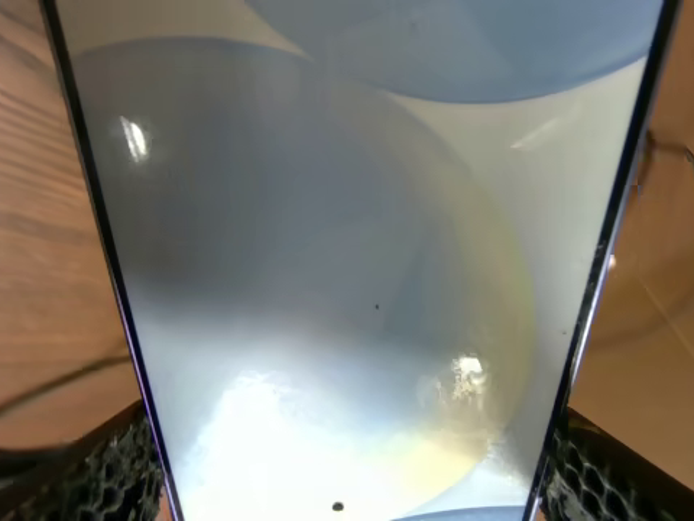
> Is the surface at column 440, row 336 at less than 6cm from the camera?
No
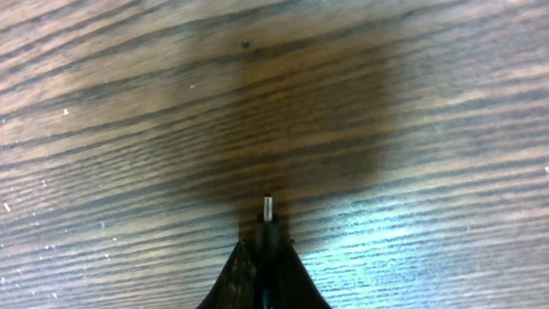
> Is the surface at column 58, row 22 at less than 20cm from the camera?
Yes
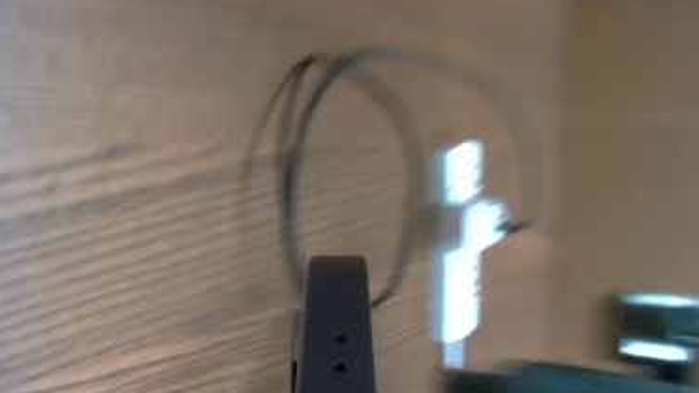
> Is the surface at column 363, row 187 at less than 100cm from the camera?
Yes
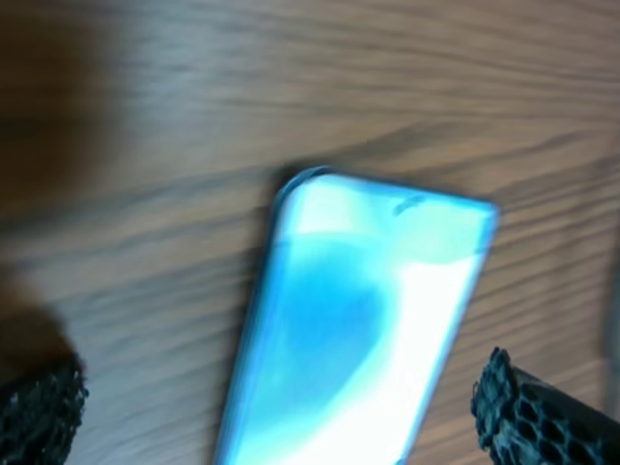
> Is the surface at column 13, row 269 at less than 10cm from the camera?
Yes
